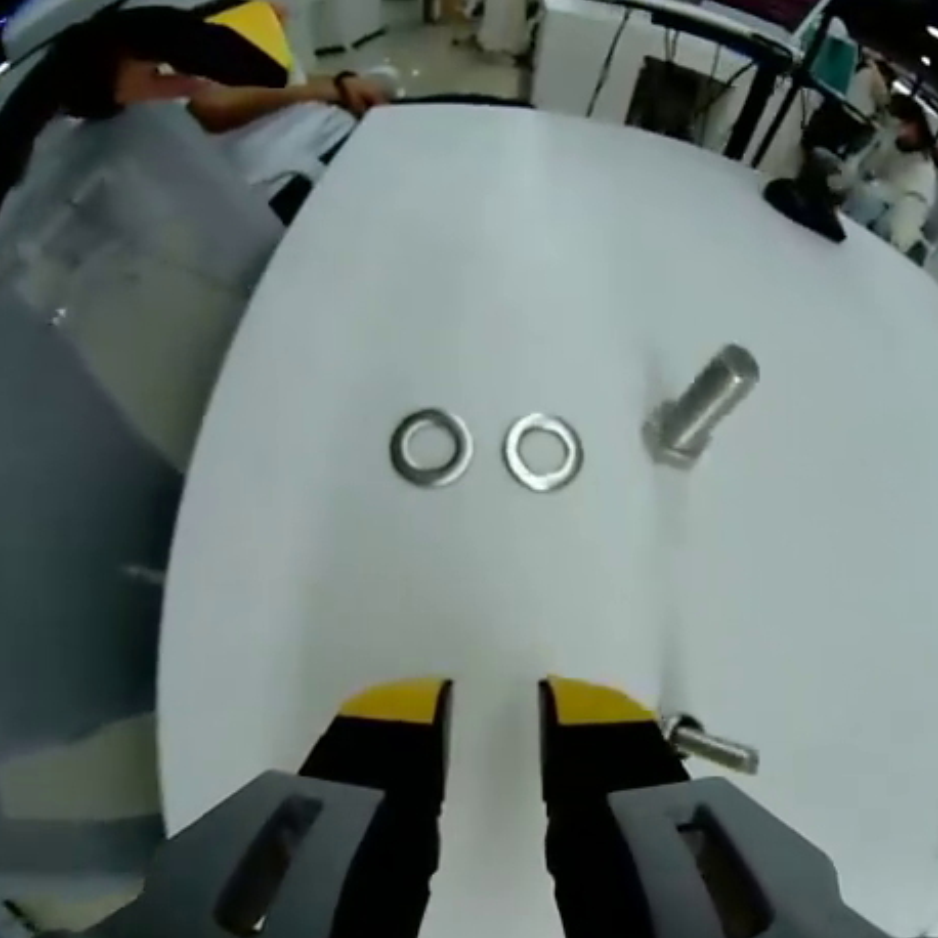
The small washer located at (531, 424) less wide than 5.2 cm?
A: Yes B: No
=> A
